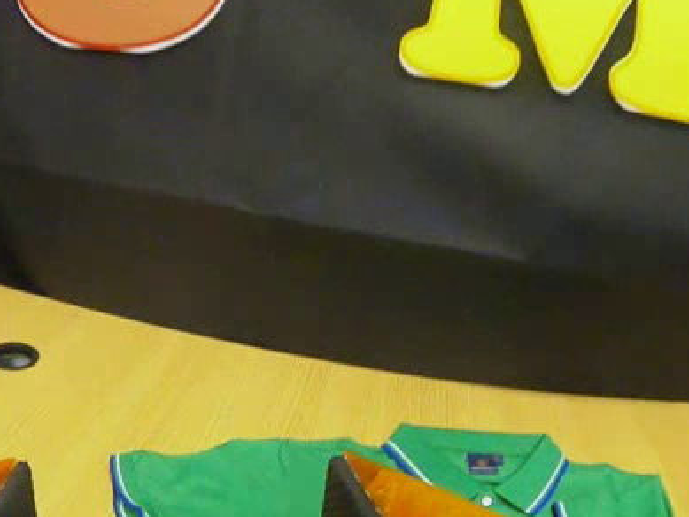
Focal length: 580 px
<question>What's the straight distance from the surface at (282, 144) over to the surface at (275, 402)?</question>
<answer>About 0.267 metres.</answer>
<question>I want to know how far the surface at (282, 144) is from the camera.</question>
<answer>About 0.513 metres.</answer>
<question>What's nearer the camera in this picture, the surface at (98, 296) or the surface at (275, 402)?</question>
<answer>The surface at (275, 402).</answer>
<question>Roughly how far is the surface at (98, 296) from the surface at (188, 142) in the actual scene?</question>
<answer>About 0.215 metres.</answer>
